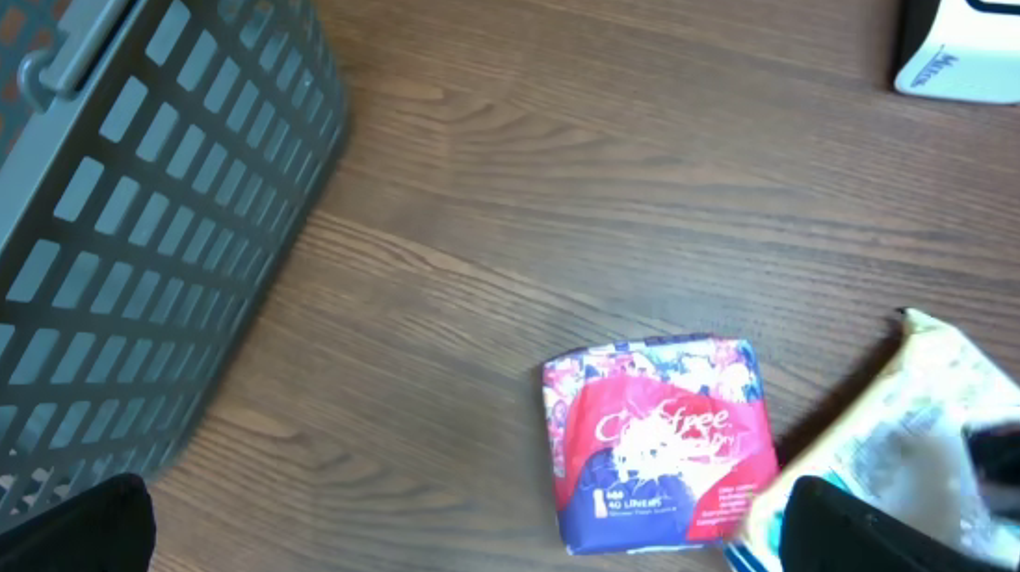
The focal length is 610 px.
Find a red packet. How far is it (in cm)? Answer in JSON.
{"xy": [660, 439], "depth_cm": 35.3}
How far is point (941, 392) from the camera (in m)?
0.371
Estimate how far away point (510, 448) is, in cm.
42.5
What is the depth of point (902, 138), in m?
0.418
